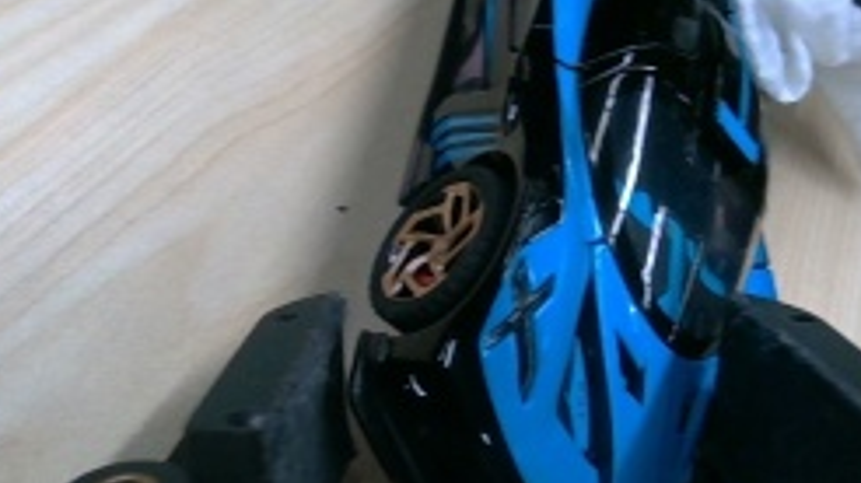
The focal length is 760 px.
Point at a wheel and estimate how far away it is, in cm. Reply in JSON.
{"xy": [435, 253], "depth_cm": 8.6}
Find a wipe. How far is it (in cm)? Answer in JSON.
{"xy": [838, 54], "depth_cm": 14.5}
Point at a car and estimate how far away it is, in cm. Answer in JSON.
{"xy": [572, 253], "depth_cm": 8.1}
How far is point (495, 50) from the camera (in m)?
0.097
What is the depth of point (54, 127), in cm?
12.1
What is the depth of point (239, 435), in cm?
6.6
